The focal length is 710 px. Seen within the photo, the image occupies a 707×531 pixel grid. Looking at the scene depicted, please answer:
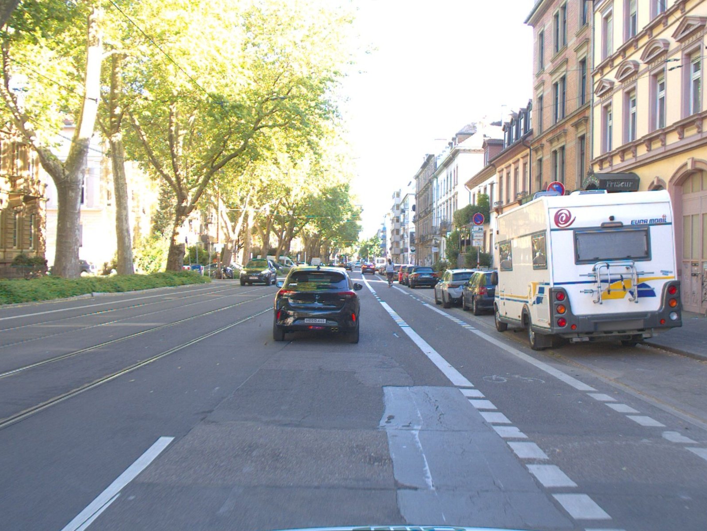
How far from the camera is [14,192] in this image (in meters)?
45.3

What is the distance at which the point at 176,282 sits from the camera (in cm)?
4197

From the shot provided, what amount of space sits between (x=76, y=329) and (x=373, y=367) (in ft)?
27.5

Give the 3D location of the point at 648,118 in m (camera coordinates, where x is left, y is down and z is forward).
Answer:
(-10.07, -4.76, 24.04)

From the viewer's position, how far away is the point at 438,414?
749cm

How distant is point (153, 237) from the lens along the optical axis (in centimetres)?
7072

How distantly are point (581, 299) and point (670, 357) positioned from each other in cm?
179

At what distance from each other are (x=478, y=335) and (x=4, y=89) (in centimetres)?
2006

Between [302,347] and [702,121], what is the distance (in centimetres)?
1405

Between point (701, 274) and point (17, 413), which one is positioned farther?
point (701, 274)

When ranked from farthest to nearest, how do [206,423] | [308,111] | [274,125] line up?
[274,125] > [308,111] > [206,423]

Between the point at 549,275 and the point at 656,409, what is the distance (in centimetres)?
456

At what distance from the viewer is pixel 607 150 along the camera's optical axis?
94.2ft

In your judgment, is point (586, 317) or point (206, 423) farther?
point (586, 317)

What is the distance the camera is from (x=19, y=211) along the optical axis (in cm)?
4663

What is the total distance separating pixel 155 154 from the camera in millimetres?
57949

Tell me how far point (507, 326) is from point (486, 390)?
9301mm

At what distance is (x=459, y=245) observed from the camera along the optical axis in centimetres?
5996

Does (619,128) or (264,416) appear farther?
(619,128)

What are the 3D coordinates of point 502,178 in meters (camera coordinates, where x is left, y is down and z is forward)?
(-10.41, -5.78, 49.54)

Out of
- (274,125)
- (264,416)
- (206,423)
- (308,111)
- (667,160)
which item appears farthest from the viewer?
(274,125)

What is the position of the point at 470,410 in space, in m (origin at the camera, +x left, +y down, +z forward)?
(-1.29, 1.51, 7.79)

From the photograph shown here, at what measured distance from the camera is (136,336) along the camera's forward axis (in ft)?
47.7
